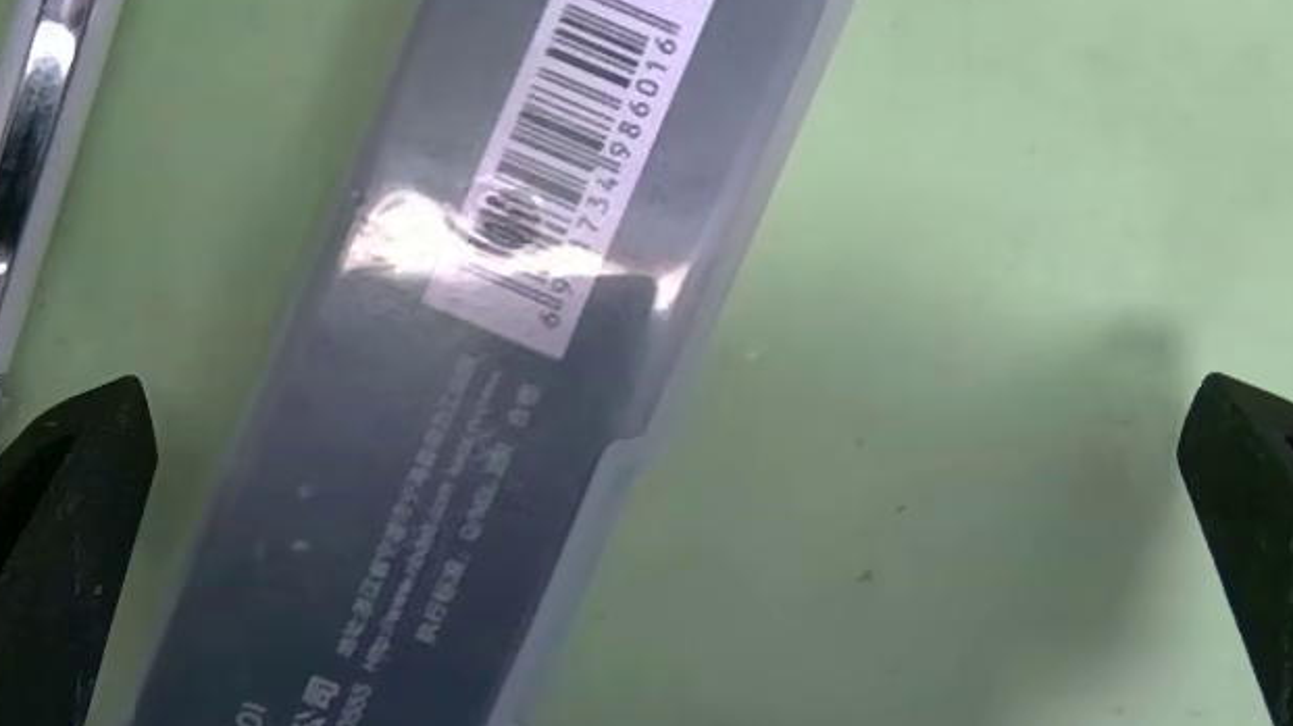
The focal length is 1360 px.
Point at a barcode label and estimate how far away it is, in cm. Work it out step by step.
Location: (586, 109)
Opposite edges: (499, 117), (638, 175)
Span in pixels = √((638 - 499)² + (175 - 117)²) = 151 px
Real span ≈ 1.3 cm
Distance from the camera = focal length · real span / span in pixels = 1360 · 1.3 / 151 = 11.7 cm
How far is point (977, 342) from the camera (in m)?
0.138
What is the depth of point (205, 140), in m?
0.137
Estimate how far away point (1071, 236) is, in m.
0.138
